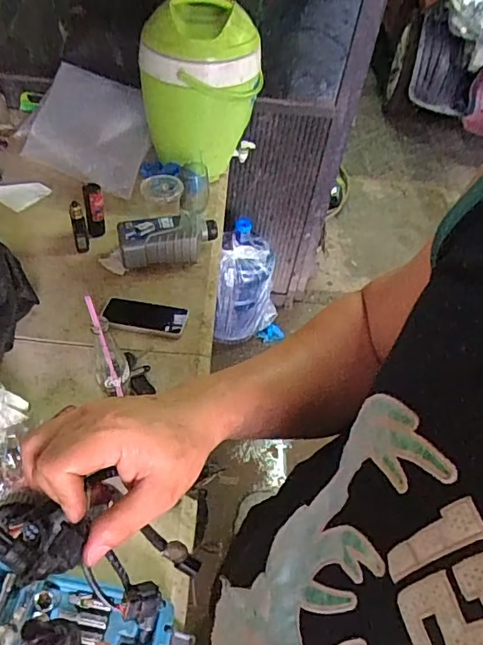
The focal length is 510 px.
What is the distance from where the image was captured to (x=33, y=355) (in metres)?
0.920

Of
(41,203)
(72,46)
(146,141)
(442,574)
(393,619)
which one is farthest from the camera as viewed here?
(72,46)

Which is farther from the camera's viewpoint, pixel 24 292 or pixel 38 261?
pixel 38 261

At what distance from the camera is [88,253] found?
1.187 metres

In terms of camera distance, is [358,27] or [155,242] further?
[358,27]

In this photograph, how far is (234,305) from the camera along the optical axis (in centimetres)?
181.9

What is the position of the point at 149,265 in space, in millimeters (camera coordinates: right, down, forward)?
(-204, -125, 1121)

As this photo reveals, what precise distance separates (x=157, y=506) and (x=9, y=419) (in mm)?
548

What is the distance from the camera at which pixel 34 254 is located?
115.3 cm

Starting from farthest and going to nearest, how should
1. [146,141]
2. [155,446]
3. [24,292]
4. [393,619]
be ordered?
[146,141]
[24,292]
[155,446]
[393,619]

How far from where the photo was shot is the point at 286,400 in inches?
16.33

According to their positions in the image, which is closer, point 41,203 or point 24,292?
point 24,292

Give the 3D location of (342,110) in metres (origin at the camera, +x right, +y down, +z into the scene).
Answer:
(0.313, -0.666, 1.708)

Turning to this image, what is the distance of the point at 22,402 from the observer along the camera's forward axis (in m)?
0.831

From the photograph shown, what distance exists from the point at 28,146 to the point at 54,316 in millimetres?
622

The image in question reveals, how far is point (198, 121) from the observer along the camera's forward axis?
4.135 ft

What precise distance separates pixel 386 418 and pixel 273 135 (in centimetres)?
154.3

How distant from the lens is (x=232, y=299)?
1793 mm

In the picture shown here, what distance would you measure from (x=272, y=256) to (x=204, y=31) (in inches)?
33.20

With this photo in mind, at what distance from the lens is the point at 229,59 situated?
47.22 inches

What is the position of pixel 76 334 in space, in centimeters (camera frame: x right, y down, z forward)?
(-33.0, 2.5, 98.7)

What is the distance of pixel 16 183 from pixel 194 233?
1.717 feet

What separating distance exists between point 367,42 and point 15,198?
1092mm
